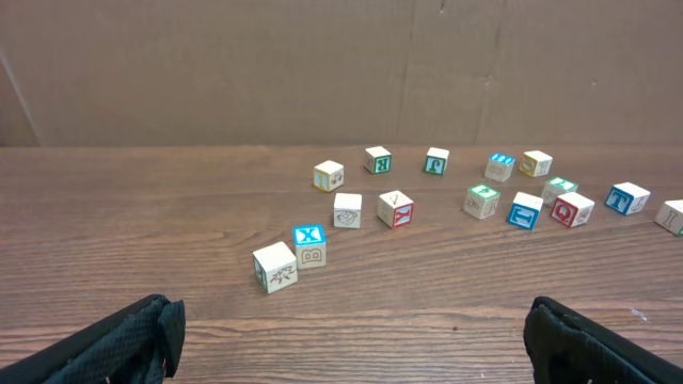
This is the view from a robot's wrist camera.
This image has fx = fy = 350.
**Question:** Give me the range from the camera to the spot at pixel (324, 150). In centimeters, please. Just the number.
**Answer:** 59.9

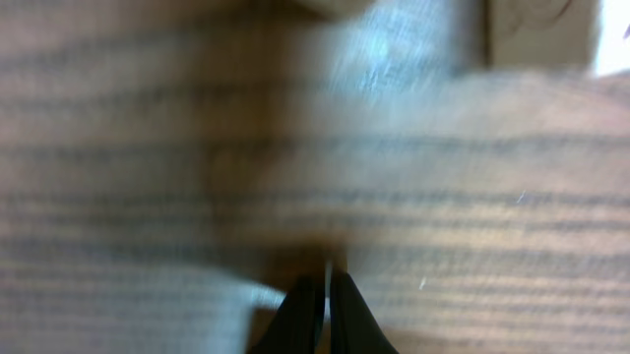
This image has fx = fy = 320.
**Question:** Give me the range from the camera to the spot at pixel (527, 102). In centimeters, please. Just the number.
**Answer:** 8.6

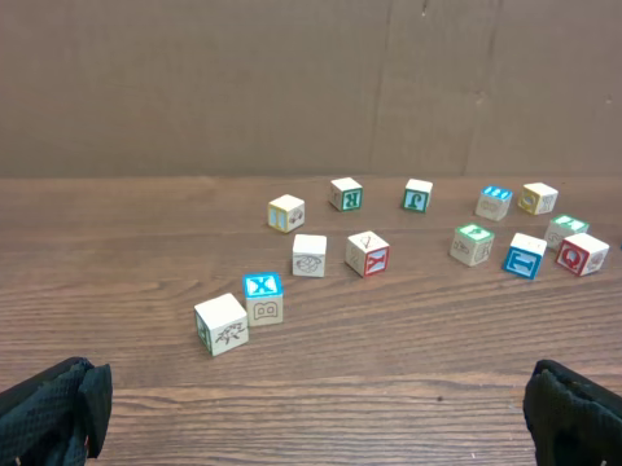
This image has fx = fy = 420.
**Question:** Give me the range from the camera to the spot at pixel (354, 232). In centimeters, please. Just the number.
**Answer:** 48.5

